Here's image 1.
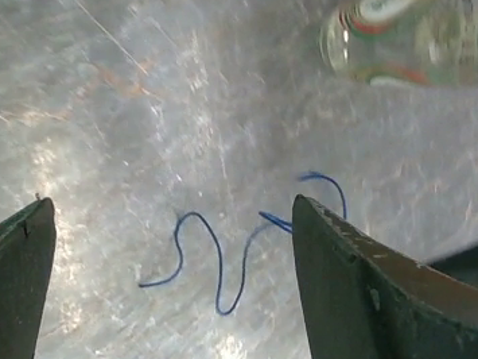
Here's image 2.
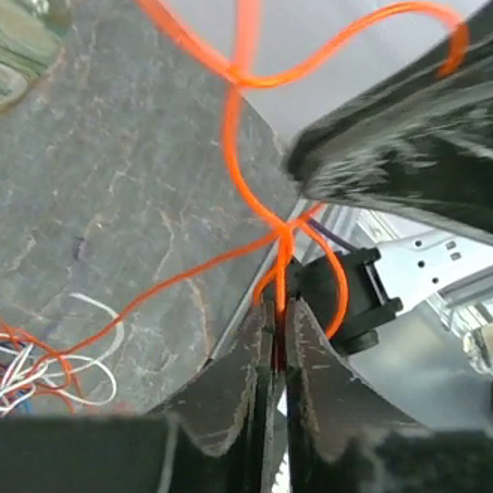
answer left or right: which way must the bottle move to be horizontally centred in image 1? left
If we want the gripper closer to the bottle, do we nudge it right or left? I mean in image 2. left
